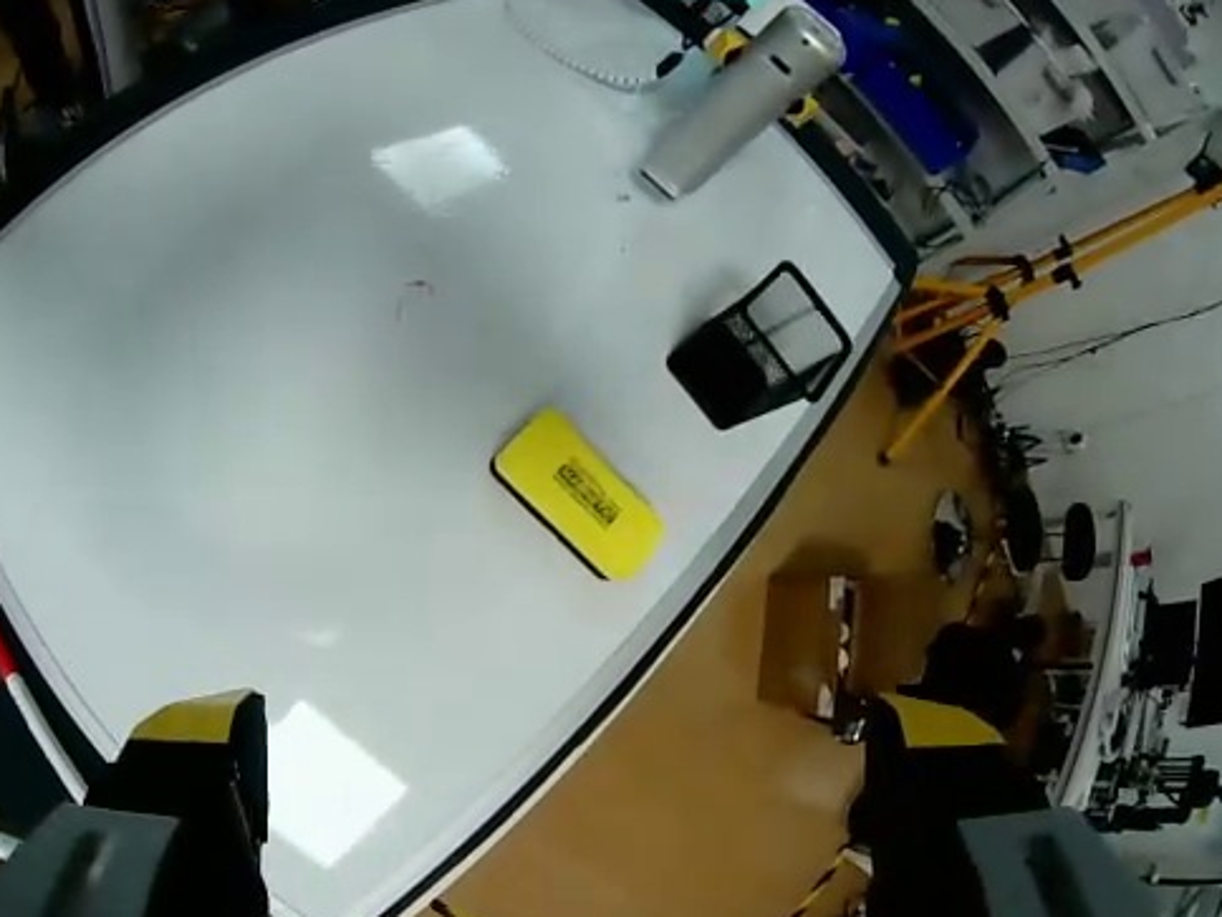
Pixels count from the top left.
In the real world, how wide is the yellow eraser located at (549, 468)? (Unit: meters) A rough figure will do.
roughly 0.05 meters
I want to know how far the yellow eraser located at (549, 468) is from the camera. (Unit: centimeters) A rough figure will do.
roughly 31 centimeters
